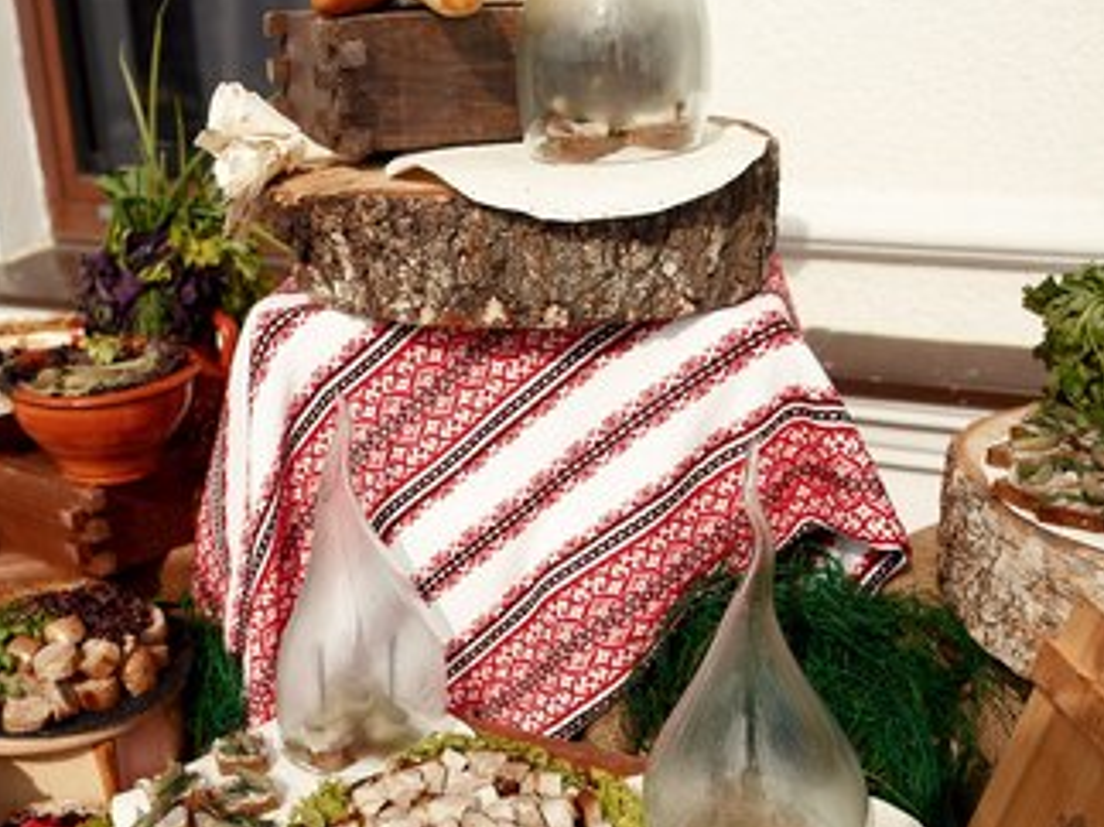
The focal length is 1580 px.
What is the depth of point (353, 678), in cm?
142.7
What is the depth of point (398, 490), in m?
1.605
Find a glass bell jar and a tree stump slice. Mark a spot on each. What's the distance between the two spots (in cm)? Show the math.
Glass bell jar: at (757, 763), depth ≈ 118.6 cm
Tree stump slice: at (517, 251), depth ≈ 144.2 cm
Difference in the image plane ≈ 47.4 cm
Depth difference = 144.2 - 118.6 = 25.6 cm
Distance = √(difference in the image plane² + depth difference²) = √(47.4² + 25.6²) = 53.9 cm
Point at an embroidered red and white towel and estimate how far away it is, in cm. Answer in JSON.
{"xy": [531, 483], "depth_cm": 157.7}
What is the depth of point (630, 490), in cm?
155.7
